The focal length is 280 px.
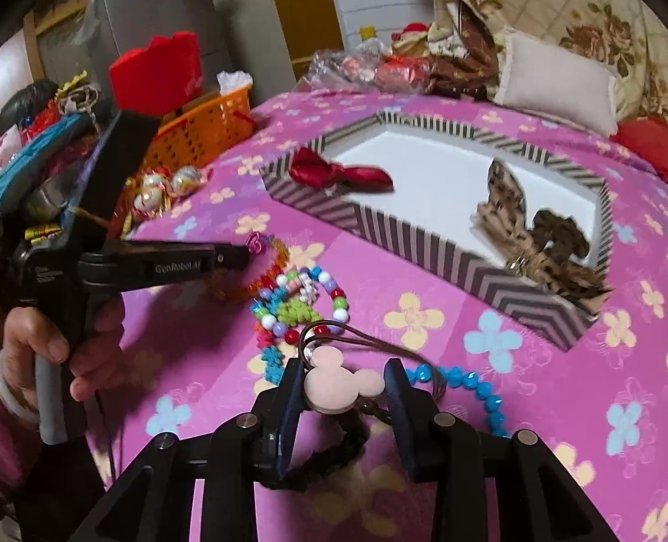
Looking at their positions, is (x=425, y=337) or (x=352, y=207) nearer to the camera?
(x=425, y=337)

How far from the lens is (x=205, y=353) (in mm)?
183

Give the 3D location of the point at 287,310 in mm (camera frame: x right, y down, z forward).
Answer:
(-31, 26, 183)

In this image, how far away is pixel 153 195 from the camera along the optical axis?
36.9cm

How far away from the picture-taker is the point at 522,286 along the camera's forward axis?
0.429ft

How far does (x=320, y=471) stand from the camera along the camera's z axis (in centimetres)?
10.6

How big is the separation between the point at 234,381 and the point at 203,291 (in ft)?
0.326

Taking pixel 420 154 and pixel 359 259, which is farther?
pixel 420 154

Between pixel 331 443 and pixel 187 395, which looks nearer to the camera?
pixel 331 443

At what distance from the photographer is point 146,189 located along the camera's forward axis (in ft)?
1.245

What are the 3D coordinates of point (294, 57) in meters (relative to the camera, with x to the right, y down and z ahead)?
(-0.206, -1.116, 1.137)

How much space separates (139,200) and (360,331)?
1.357 feet

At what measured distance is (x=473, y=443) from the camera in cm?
5.9

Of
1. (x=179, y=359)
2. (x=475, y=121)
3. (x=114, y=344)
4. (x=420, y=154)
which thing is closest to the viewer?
(x=114, y=344)

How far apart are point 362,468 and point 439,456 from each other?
0.073 m

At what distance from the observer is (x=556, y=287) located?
13.4 centimetres

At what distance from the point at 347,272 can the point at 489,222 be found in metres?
0.119

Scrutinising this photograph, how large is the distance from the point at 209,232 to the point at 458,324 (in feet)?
0.891

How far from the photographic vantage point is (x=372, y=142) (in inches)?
14.82

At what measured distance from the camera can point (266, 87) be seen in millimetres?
1374

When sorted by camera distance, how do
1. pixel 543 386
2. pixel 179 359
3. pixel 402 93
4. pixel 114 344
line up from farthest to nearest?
pixel 402 93 > pixel 179 359 > pixel 114 344 > pixel 543 386

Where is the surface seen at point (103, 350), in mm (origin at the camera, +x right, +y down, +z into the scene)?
(-147, 46, 128)

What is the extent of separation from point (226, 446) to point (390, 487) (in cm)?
9.1
